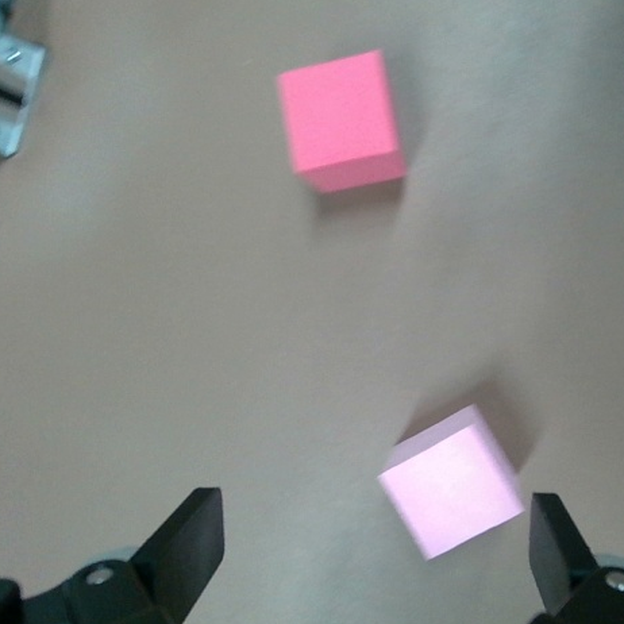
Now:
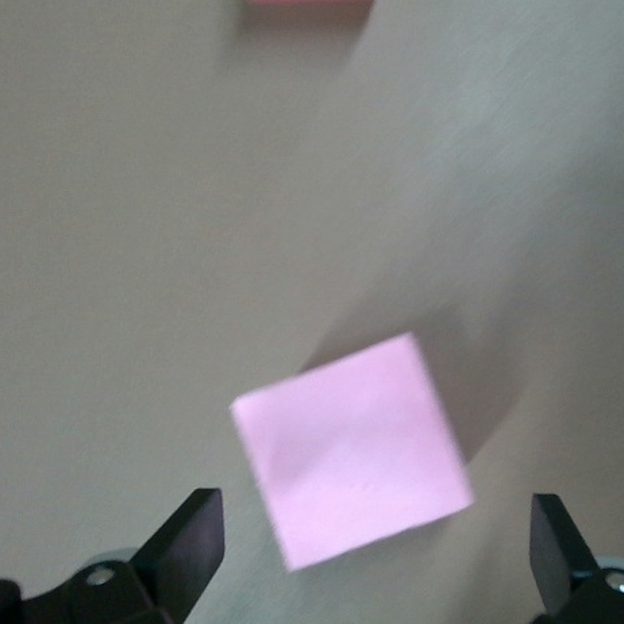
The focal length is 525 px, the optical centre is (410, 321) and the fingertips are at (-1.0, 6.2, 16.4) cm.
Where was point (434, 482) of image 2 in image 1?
[498, 503]
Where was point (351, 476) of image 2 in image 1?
[452, 505]
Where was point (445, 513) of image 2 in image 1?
[506, 519]
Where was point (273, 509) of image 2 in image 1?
[413, 530]
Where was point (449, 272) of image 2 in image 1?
[488, 354]
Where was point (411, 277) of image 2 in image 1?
[464, 362]
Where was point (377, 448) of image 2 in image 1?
[464, 488]
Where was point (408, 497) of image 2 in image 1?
[485, 512]
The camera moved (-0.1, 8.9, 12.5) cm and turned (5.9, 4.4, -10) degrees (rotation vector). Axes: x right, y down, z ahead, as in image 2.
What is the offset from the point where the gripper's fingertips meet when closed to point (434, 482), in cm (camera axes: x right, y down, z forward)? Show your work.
Match in image 1: (498, 503)
Lens distortion: small
With the camera's turn undone = (498, 503) rotated by (-5.9, -4.4, 10) degrees = (421, 574)
Shift in y = 574 - 482 = 92 px
Pixels from centre = 574 - 321 = 253 px
Depth = (focal length * move down - pixels from centre * move ahead) / shift = (525 * 8.9 - 253 * 12.5) / 92 = (4672.5 - 3162.5) / 92 = 1510 / 92 = 16.4 cm
Right of the camera = (x - centre x) * depth / focal length = (434 - 410) * 16.4 / 525 = 0.7 cm
Down from the camera = (y - centre y) * depth / focal length = (482 - 321) * 16.4 / 525 = 5.0 cm
Offset = (right, down, depth) - fingertips = (0.7, 5.0, 16.4) - (-1.0, 6.2, 16.4) = (1.7, -1.2, 0.0) cm
Between the fingers? maybe
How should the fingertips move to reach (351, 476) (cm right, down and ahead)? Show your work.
Match in image 1: (452, 505)
Lens distortion: small
With the camera's turn undone = (452, 505) rotated by (-5.9, -4.4, 10) degrees = (374, 569)
Shift in y = 569 - 476 = 93 px
Pixels from centre = 569 - 321 = 248 px
Depth = (focal length * move down - pixels from centre * move ahead) / shift = (525 * 8.9 - 248 * 12.5) / 93 = (4672.5 - 3100) / 93 = 1572.5 / 93 = 16.9 cm
Right of the camera = (x - centre x) * depth / focal length = (351 - 410) * 16.9 / 525 = -1.9 cm
Down from the camera = (y - centre y) * depth / focal length = (476 - 321) * 16.9 / 525 = 5.0 cm
Offset = (right, down, depth) - fingertips = (-1.9, 5.0, 16.9) - (-1.0, 6.2, 16.4) = (-0.9, -1.2, 0.5) cm
Between the fingers? maybe
